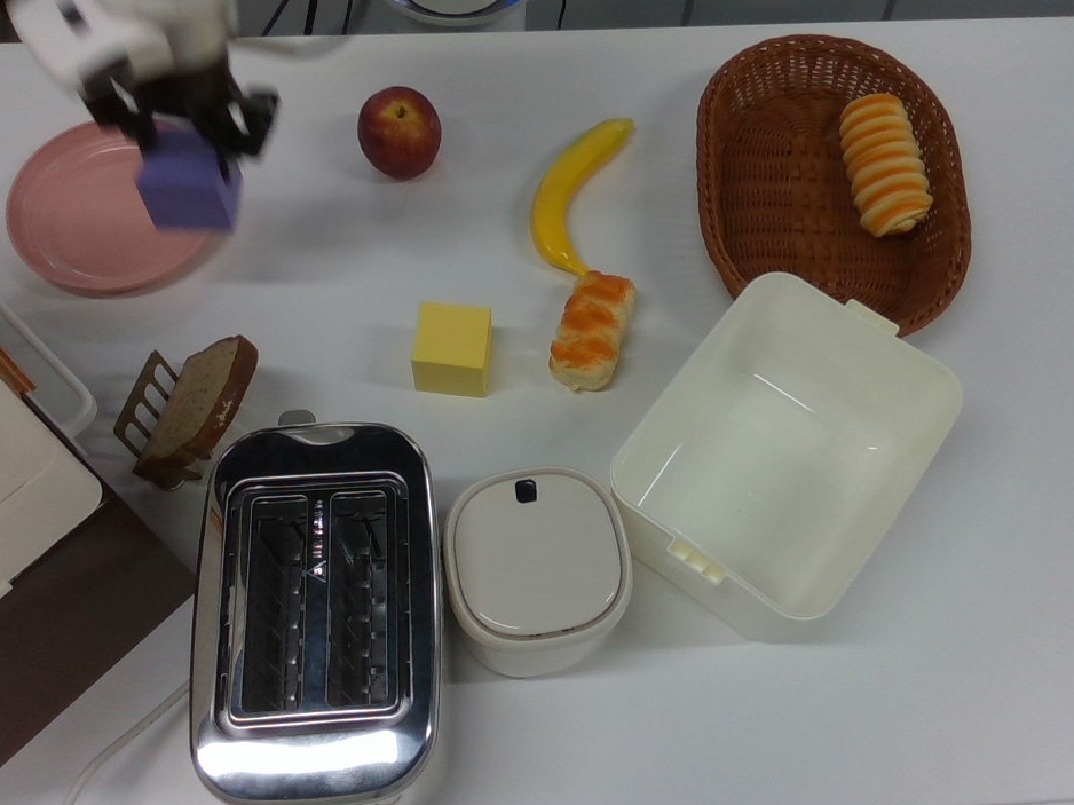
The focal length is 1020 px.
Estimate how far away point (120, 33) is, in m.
0.59
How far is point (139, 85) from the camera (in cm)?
66.6
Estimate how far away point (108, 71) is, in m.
0.61
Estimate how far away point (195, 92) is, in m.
0.68
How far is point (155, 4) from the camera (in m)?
0.58
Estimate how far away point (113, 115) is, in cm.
74.6
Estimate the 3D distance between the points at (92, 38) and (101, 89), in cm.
13.3
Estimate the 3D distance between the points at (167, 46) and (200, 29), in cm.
2.2
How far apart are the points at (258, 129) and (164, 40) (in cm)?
13.5
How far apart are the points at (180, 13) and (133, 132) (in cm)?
18.8
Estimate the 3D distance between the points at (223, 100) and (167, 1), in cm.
12.9
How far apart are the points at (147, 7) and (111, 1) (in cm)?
2.2
